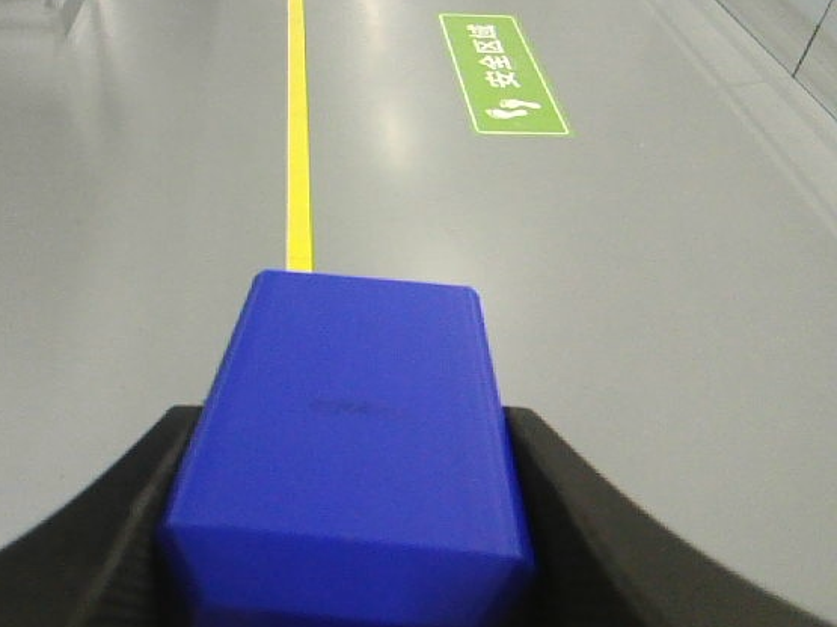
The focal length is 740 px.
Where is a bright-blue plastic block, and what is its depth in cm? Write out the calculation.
Position in the image: (346, 517)
Endpoints: (181, 466), (512, 466)
Size in pixels = 512 − 181 = 331 px
Actual size ≈ 4.6 cm
Depth = focal length × actual size ÷ size in pixels = 740 × 4.6 ÷ 331 = 10.3 cm
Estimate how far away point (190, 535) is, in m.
0.092
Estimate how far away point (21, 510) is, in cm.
115.9
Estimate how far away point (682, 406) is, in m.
1.407
